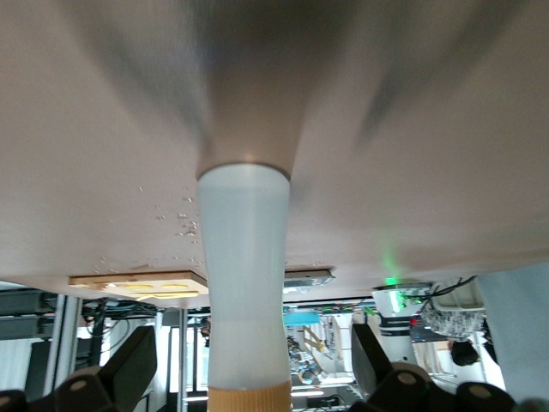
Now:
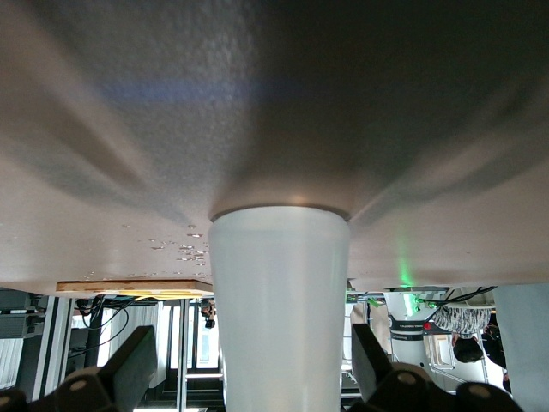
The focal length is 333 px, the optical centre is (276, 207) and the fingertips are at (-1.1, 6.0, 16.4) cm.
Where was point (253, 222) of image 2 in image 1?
[224, 180]
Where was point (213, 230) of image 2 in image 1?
[198, 190]
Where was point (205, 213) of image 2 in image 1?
[192, 172]
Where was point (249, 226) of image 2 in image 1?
[221, 183]
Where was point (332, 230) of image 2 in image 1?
[277, 186]
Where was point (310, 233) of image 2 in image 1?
[262, 190]
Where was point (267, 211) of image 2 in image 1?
[233, 169]
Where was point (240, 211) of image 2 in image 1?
[215, 170]
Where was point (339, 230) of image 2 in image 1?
[282, 186]
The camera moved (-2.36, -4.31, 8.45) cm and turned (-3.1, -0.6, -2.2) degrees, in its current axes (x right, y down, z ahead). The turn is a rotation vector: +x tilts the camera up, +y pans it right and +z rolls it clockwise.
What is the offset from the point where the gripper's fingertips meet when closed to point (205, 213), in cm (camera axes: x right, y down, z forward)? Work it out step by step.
In image 1: (192, 172)
Lens distortion: small
Without the rotation = (192, 172) rotated by (3.1, 0.6, 2.2) degrees = (197, 151)
Shift in y = 151 - 213 = -62 px
Pixels from centre = 151 - 207 = -56 px
Depth = (focal length × move down - pixels from centre × move ahead) / shift = (333 × (-4.31) - (-56) × 8.45) / (-62) = (-1435.23 - (-473.2)) / (-62) = -962.03 / (-62) = 15.5 cm
Right of the camera = (x - centre x) × depth / focal length = (205 - 276) × 15.5 / 333 = -3.3 cm
Down from the camera = (y - centre y) × depth / focal length = (213 - 207) × 15.5 / 333 = 0.3 cm
Offset = (right, down, depth) - fingertips = (-3.3, 0.3, 15.5) - (-1.1, 6.0, 16.4) = (-2.2, -5.7, -0.9) cm
Between the fingers? no
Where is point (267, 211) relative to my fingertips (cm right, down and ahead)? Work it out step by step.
In image 1: (233, 169)
Lens distortion: small
Without the rotation = (233, 169) rotated by (3.1, 0.6, 2.2) degrees = (238, 149)
Shift in y = 149 - 211 = -62 px
Pixels from centre = 149 - 207 = -58 px
Depth = (focal length × move down - pixels from centre × move ahead) / shift = (333 × (-4.31) - (-58) × 8.45) / (-62) = (-1435.23 - (-490.1)) / (-62) = -945.13 / (-62) = 15.2 cm
Right of the camera = (x - centre x) × depth / focal length = (267 - 276) × 15.2 / 333 = -0.4 cm
Down from the camera = (y - centre y) × depth / focal length = (211 - 207) × 15.2 / 333 = 0.2 cm
Offset = (right, down, depth) - fingertips = (-0.4, 0.2, 15.2) - (-1.1, 6.0, 16.4) = (0.7, -5.8, -1.2) cm
Between the fingers? no
